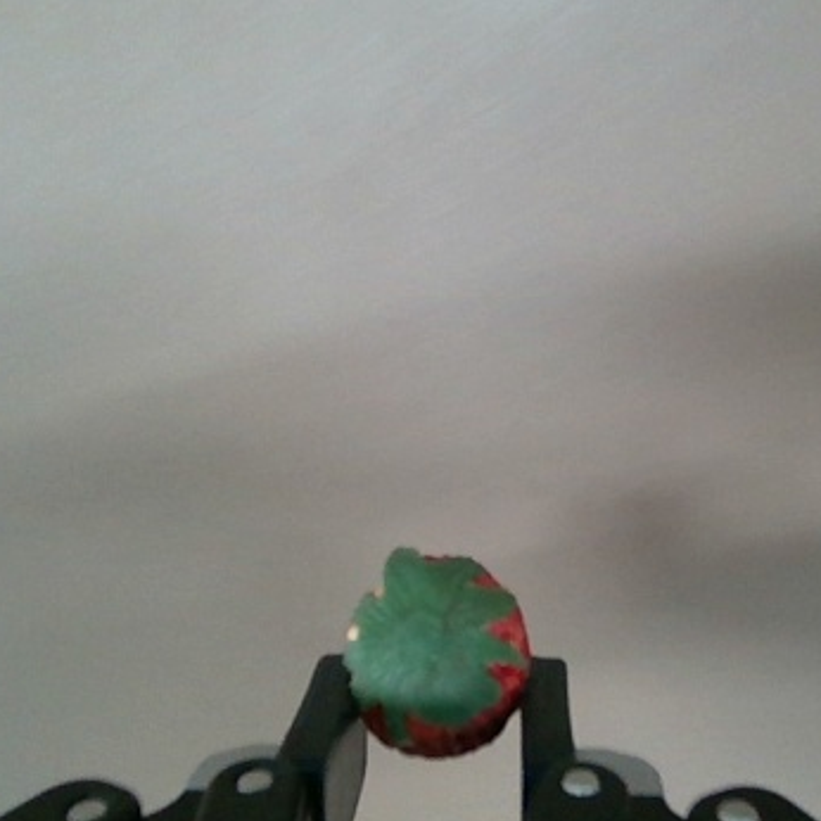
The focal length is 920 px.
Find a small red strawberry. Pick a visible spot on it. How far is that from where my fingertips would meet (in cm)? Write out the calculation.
Where the fingertips would meet: at (446, 713), depth: about 16.4 cm
Small red strawberry: at (440, 658), depth: about 14.0 cm
Ahead = object depth - fingertip depth = 14.0 - 16.4 = -2.4 cm
Right of the fingertips: about 0.1 cm
Down from the fingertips: about -1.7 cm
Total distance = sqrt(ahead^2 + right^2 + down^2) = sqrt((-2.4)^2 + 0.1^2 + (-1.7)^2) = 2.9 cm
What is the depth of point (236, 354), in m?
0.24
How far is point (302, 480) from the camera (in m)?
0.25
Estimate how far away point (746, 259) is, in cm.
20.5
